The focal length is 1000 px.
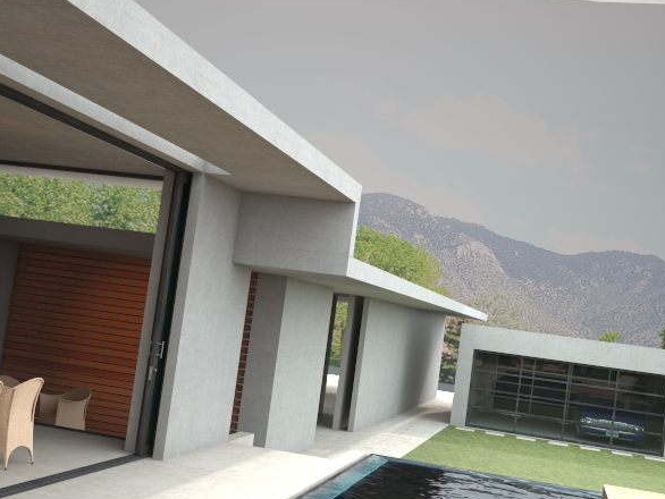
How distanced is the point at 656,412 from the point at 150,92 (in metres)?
22.3

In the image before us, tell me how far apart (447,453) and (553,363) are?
7437 millimetres

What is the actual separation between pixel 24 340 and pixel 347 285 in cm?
549

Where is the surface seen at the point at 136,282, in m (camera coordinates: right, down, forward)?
(-3.19, 0.54, 16.26)

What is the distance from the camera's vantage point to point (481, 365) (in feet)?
90.5

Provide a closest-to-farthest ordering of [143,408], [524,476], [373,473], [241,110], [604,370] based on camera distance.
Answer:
[241,110] → [143,408] → [373,473] → [524,476] → [604,370]

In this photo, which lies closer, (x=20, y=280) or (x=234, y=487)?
(x=234, y=487)

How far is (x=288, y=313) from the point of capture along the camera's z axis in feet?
51.5

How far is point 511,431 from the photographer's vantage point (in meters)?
27.2

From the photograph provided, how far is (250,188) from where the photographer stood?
1243 centimetres

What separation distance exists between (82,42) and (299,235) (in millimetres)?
6805

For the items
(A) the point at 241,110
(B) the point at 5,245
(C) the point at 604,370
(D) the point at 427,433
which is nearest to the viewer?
(A) the point at 241,110

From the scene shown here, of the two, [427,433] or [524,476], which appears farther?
[427,433]

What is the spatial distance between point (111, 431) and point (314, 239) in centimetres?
581

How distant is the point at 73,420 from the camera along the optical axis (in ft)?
47.7

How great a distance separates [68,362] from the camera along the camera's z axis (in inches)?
646

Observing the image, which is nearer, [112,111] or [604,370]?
[112,111]

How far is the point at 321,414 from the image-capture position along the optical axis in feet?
82.8

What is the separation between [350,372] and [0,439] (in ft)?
45.5

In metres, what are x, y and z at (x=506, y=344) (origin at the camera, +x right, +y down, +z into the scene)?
(4.71, 2.56, 27.37)

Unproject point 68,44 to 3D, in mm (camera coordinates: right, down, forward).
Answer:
(-1603, -1244, 6027)

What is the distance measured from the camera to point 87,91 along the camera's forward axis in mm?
7425

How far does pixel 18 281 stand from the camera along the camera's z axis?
16.7 meters
